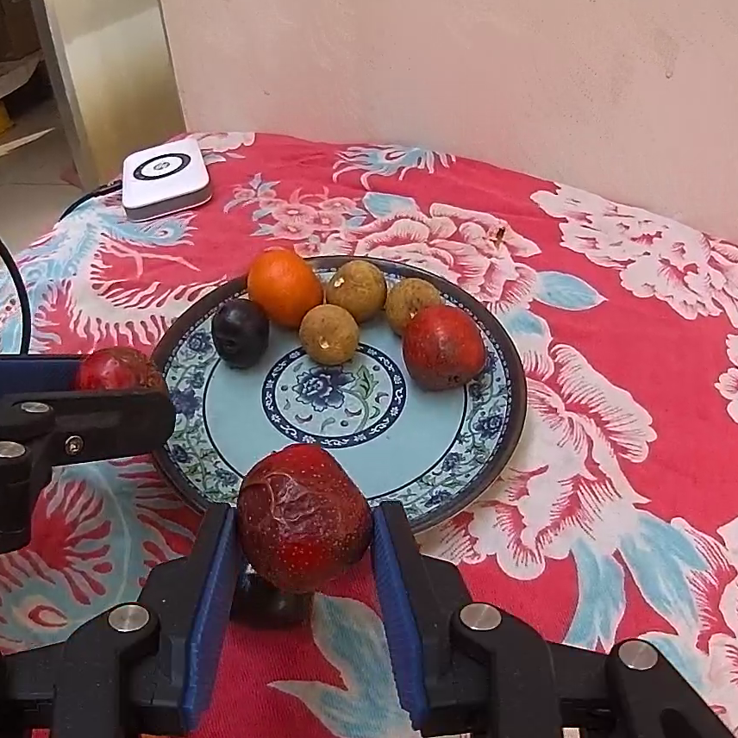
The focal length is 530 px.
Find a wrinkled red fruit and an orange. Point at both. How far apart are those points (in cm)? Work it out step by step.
Wrinkled red fruit: pixel (304, 527), depth ≈ 10.4 cm
Orange: pixel (285, 285), depth ≈ 21.6 cm
Difference across the image ≈ 6.9 cm
Depth difference = 21.6 - 10.4 = 11.2 cm
Total distance = √(difference across the image² + depth difference²) = √(6.9² + 11.2²) = 13.2 cm
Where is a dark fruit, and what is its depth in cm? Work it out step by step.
Pixel: (237, 325)
Edge pixels: (240, 298), (240, 367)
Apparent span = 367 - 298 = 69 px
Physical span ≈ 2.8 cm
Depth = focal length × physical span / apparent span = 530 × 2.8 / 69 = 21.5 cm
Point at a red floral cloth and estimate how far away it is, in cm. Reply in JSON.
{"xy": [702, 488], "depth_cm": 16.5}
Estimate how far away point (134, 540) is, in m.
0.17
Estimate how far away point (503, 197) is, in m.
0.31
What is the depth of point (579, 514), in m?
0.17
